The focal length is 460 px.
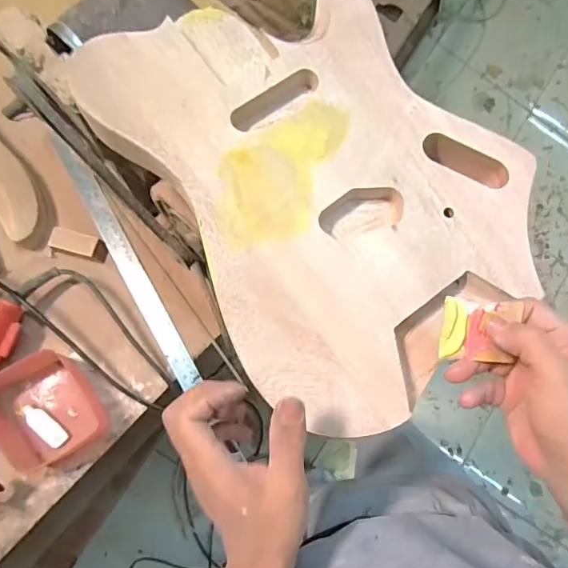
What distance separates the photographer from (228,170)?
0.383 metres

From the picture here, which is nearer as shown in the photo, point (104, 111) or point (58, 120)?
point (104, 111)

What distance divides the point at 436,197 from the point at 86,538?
1.282 m

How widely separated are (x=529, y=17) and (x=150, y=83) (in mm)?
1676

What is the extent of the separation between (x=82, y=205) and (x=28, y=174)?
7.1cm

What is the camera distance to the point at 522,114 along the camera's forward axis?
59.82 inches

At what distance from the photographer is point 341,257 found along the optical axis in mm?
367

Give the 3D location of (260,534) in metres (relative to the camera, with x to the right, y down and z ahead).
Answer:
(-0.016, 0.166, 0.289)

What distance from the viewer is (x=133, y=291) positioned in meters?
0.674

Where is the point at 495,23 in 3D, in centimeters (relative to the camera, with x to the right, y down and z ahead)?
(71.2, -85.3, 159.2)

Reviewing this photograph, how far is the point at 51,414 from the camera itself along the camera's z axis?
0.619 meters

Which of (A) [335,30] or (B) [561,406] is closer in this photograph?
(B) [561,406]

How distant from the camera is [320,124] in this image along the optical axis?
0.396m

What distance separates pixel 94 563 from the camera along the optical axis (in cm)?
117.7

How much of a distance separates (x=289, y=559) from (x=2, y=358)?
48.4 cm

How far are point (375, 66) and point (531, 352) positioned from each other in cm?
27.2

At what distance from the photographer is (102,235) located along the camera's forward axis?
27.16 inches

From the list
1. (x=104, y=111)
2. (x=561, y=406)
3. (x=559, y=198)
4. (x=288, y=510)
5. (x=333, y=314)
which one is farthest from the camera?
(x=559, y=198)

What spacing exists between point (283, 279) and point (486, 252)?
0.168 metres

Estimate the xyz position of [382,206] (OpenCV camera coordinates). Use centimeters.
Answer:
(8.6, -6.5, 40.0)

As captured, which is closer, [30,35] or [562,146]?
[30,35]

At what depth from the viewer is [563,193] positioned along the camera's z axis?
146.4 cm

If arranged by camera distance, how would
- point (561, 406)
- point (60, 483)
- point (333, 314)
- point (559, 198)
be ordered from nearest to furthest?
point (561, 406) → point (333, 314) → point (60, 483) → point (559, 198)
